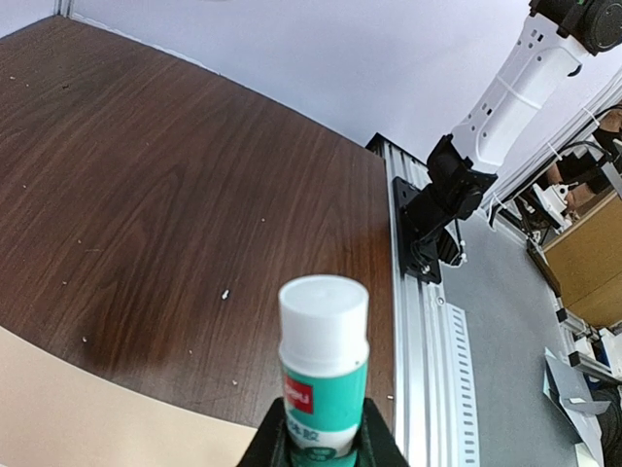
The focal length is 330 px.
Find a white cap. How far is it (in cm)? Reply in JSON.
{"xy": [325, 344], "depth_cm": 5.9}
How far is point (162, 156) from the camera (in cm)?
32.3
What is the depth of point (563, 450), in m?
0.359
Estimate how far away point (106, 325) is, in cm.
20.3
